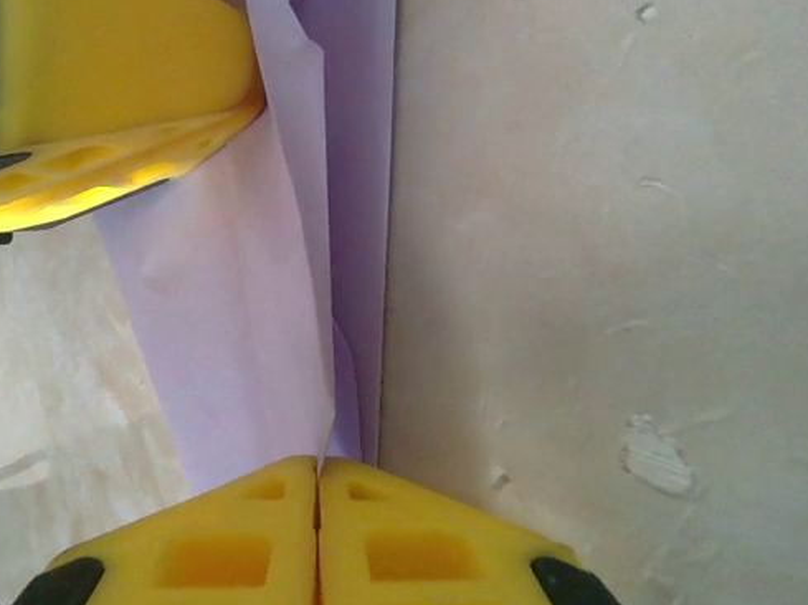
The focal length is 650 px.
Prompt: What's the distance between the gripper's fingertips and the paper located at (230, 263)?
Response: About 47 mm

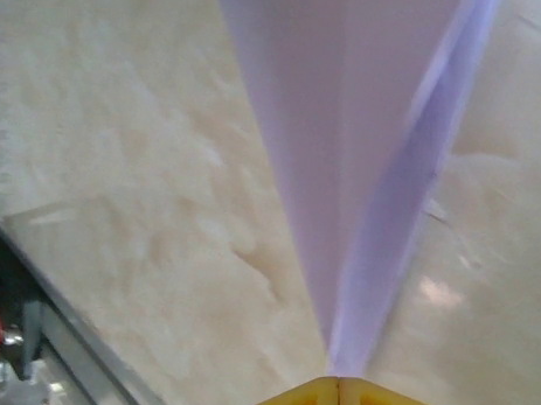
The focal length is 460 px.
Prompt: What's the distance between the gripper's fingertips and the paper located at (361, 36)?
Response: About 82 mm

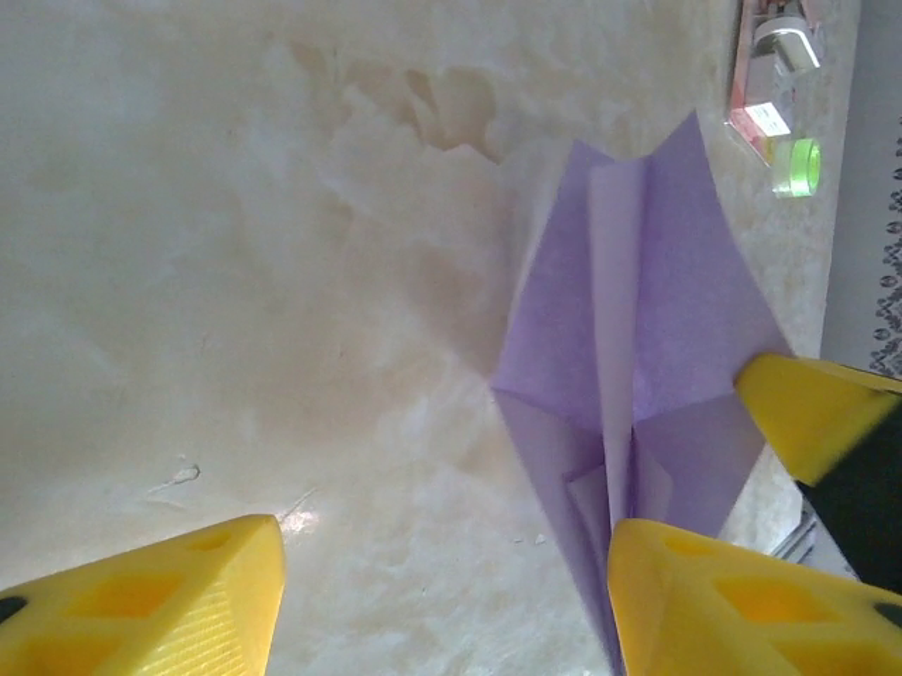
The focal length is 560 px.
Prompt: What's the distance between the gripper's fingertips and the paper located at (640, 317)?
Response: About 123 mm

